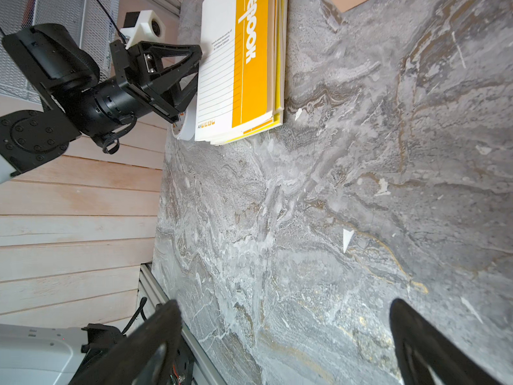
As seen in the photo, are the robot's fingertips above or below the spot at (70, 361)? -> above
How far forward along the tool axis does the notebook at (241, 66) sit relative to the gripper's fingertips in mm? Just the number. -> 236
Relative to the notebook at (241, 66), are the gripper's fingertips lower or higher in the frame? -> lower
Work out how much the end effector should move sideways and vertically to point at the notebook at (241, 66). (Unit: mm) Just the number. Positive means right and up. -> [-59, +96]
